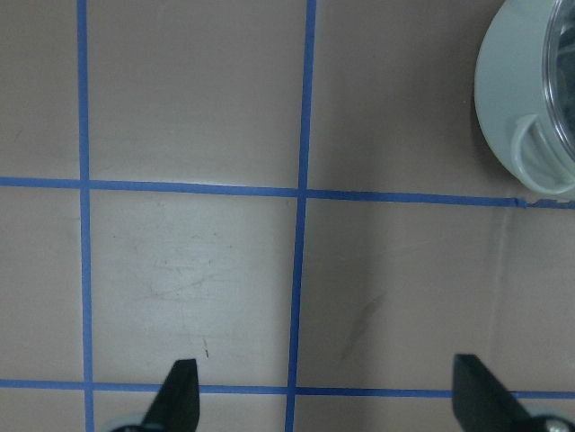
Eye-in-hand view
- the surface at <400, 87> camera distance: 0.456 m
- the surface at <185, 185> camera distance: 0.462 m
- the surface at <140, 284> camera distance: 0.477 m
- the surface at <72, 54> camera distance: 0.437 m
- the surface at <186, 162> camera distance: 0.458 m
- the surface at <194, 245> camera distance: 0.473 m
